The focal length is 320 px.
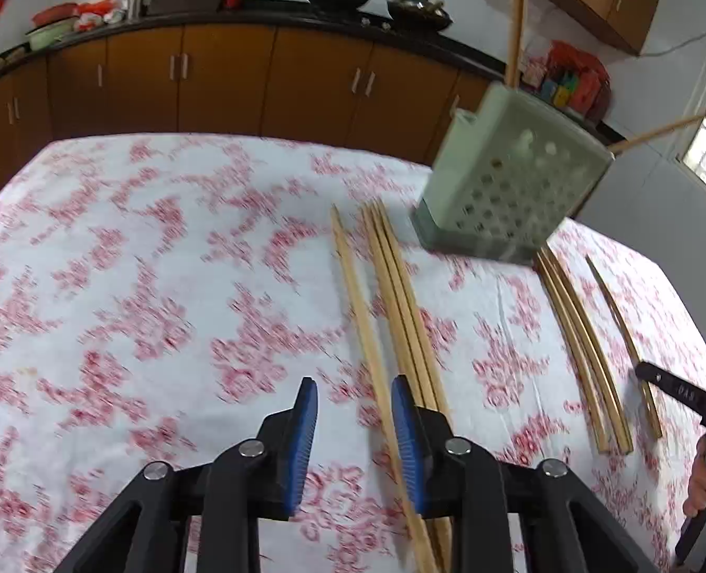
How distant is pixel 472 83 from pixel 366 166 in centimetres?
119.6

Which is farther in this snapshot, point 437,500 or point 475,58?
point 475,58

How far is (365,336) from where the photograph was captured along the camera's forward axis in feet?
0.581

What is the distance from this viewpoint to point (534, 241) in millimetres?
261

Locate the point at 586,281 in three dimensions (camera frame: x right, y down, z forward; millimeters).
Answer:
(274, -10, 309)

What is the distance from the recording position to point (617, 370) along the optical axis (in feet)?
0.720

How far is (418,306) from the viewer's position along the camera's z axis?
20.5 centimetres

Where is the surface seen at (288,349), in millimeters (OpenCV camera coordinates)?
(-33, 32, 160)

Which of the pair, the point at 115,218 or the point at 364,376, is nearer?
the point at 364,376

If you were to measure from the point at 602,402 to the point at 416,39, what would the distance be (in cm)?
155.9

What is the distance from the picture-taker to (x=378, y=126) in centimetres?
126.0

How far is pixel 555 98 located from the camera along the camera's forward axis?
1.417m

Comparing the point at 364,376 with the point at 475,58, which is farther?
the point at 475,58

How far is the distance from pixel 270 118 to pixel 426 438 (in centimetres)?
137.4

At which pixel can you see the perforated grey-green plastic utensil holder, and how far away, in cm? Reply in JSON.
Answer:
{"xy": [503, 195], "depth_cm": 21.6}

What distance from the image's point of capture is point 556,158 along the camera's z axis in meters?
0.187

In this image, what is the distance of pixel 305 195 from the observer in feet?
0.837

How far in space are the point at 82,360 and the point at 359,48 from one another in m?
1.302
